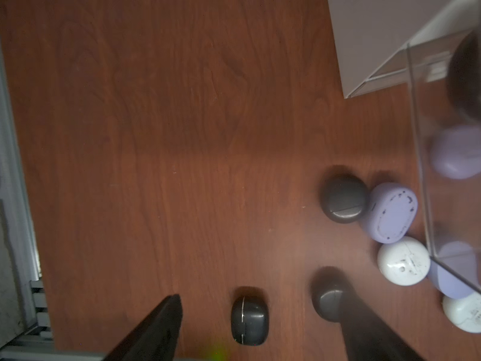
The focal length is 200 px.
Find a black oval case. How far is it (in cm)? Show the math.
Position in the image: (249, 315)
Edges: (230, 320), (269, 320)
Size in the image = 269 - 230 = 39 px
Real size ≈ 4.5 cm
Depth = focal length × real size / size in the image = 200 × 4.5 / 39 = 23.1 cm
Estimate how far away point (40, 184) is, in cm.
25.6
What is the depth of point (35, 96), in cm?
24.2
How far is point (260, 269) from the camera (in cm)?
24.5
